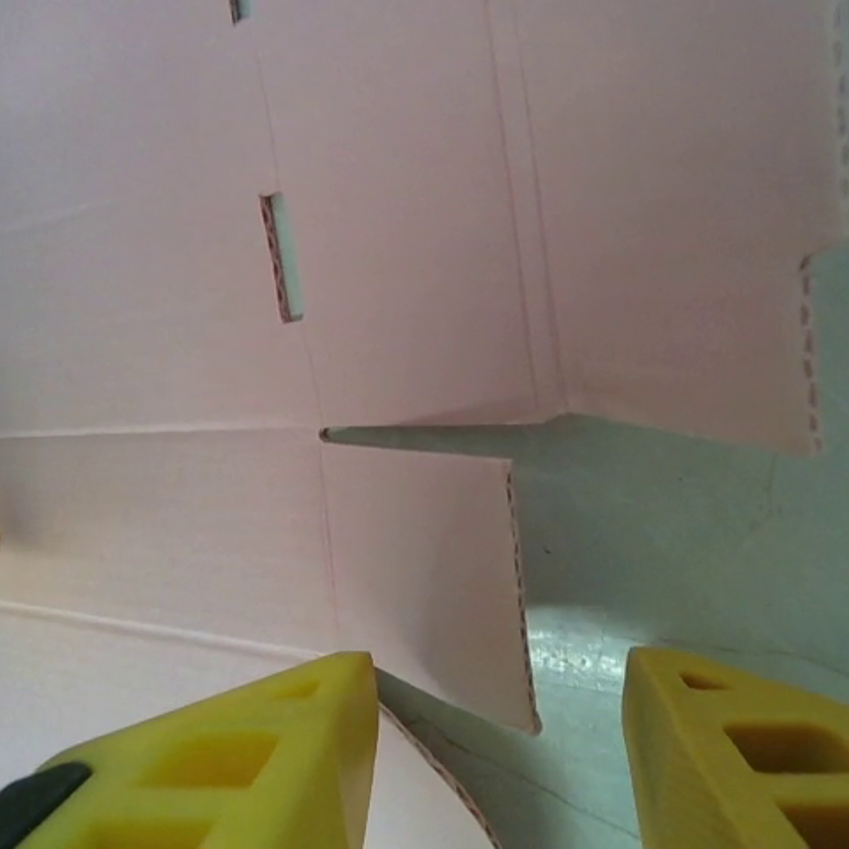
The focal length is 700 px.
What's the planar correction from the current tool axis to the paper box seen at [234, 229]? Roughly is fine. Don't use digits. four centimetres left, five centimetres up
What depth would a depth sensor at the camera report for the paper box? Roughly is fine. Don't use digits. twelve centimetres
